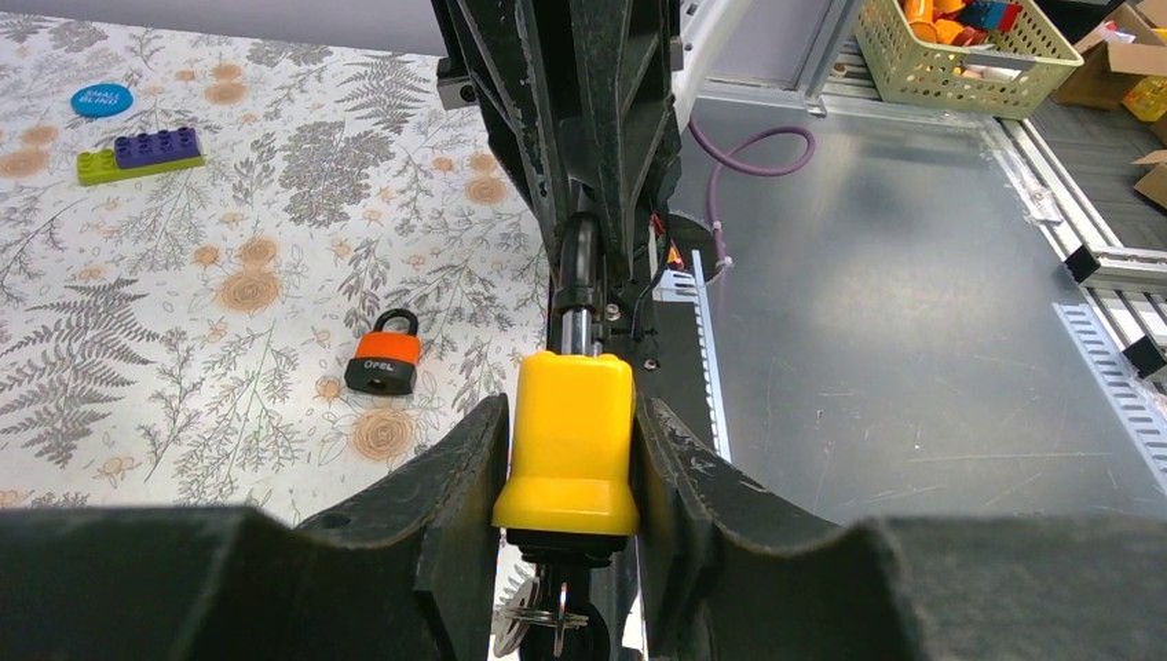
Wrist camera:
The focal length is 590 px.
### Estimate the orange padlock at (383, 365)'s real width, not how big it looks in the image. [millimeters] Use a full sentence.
The physical width of the orange padlock at (383, 365) comes out to 43 millimeters.

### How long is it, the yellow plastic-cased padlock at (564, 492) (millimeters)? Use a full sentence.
At full length, the yellow plastic-cased padlock at (564, 492) measures close to 34 millimeters.

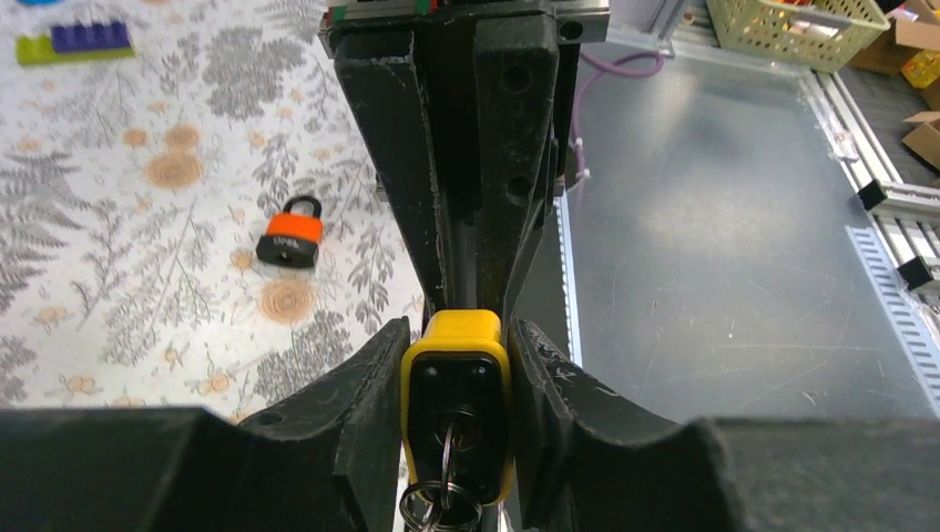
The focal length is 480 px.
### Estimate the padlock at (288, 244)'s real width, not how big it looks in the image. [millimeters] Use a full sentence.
The physical width of the padlock at (288, 244) comes out to 42 millimeters.

